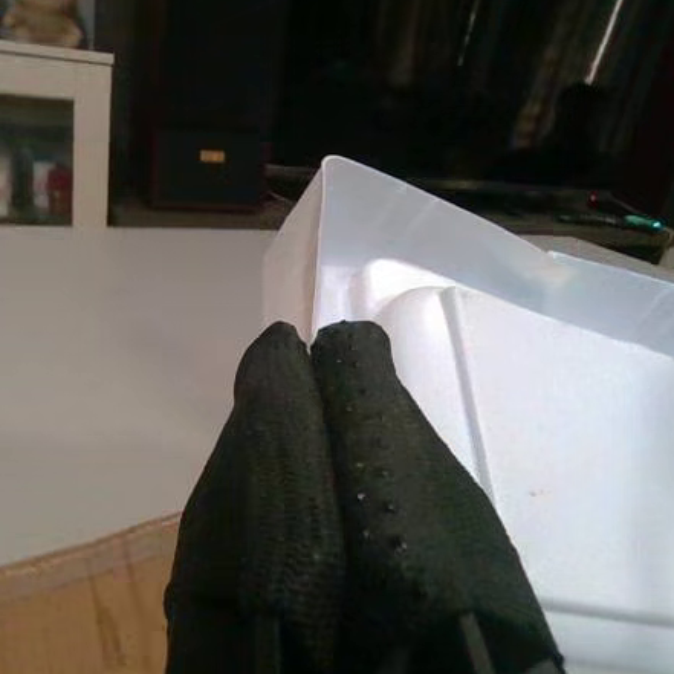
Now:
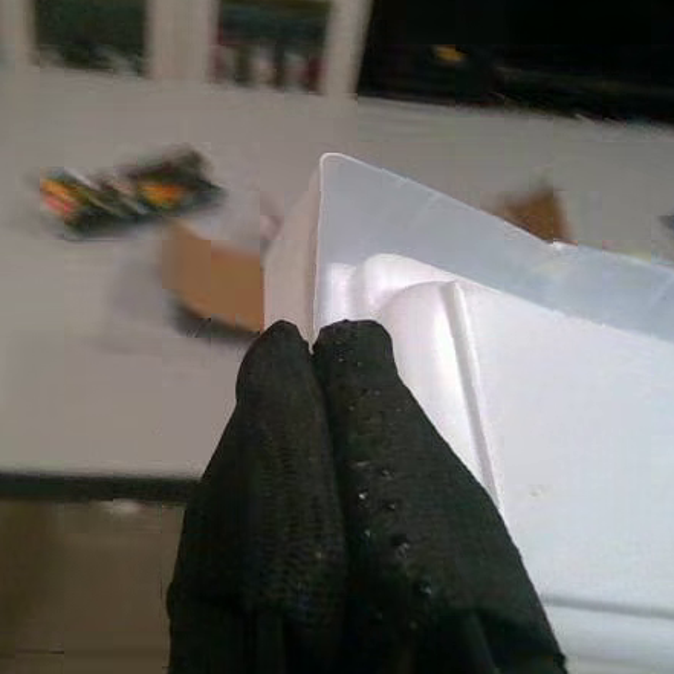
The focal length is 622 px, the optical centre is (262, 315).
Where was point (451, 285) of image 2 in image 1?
moved
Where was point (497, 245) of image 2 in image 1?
moved
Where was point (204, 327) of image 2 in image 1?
out of view
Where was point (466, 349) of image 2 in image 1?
moved
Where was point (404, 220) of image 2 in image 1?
moved
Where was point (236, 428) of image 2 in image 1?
on the gripper
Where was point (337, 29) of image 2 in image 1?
[81, 135]
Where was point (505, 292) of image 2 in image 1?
moved
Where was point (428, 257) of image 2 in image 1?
moved
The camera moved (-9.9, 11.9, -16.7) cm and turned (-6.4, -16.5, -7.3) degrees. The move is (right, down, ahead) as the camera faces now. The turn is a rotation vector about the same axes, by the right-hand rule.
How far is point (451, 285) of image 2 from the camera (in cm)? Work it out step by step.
Match in image 1: it moved, so can't triangulate
Estimated depth ~ 15.1 cm
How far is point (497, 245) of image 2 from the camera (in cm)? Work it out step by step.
Match in image 1: it moved, so can't triangulate
Estimated depth ~ 16.0 cm
